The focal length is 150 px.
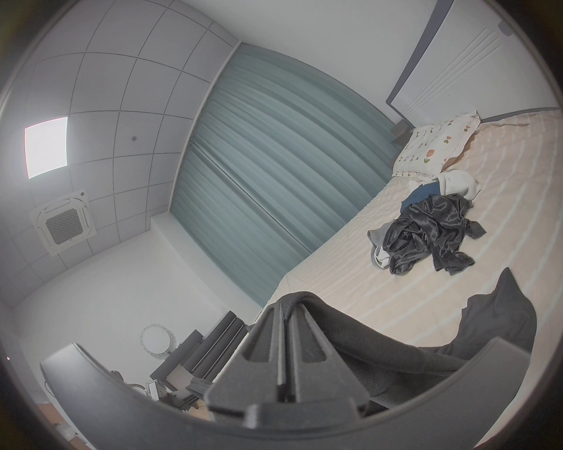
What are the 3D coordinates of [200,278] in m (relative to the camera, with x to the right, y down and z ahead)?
(-1.428, 0.929, 2.423)

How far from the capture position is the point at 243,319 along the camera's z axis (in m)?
2.395

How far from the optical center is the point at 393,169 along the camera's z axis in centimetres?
100.2

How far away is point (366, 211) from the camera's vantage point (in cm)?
109.4

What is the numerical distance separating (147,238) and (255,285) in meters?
2.470

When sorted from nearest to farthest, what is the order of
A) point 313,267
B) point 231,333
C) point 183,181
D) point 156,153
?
point 313,267 < point 156,153 < point 231,333 < point 183,181

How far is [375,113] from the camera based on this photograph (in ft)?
3.769

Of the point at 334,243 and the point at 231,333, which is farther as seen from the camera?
the point at 231,333

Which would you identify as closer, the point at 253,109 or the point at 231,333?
the point at 253,109

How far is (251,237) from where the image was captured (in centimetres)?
221.8

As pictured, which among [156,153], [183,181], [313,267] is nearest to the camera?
[313,267]

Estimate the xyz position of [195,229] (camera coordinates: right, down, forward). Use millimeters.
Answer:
(-1650, 74, 2686)

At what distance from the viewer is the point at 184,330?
1.942m

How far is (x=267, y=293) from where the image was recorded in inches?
99.53

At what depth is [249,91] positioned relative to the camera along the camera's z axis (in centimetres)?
149.3

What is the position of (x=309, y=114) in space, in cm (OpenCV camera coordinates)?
(30.7, -118.6, 138.3)

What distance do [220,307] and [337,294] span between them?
2569 mm

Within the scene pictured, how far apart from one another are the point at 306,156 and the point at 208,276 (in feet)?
8.258

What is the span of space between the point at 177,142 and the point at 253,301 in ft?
10.097

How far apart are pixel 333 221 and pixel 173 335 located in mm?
2950

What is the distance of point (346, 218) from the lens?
63.88 inches

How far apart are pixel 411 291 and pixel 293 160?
1.613 meters

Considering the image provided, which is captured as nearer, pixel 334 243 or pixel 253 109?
pixel 334 243
